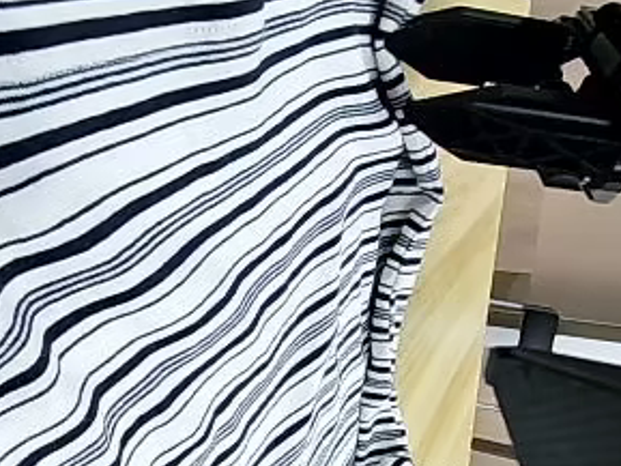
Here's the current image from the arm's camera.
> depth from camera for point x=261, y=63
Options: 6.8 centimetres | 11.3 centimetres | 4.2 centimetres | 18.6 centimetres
18.6 centimetres
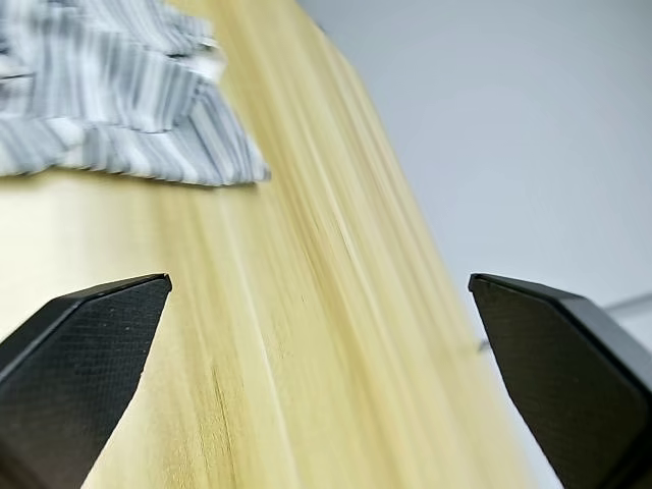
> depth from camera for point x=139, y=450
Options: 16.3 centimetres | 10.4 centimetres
16.3 centimetres
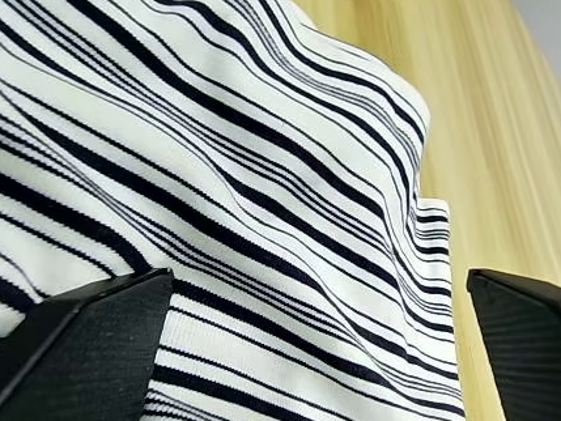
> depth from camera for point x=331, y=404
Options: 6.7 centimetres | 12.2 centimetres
12.2 centimetres
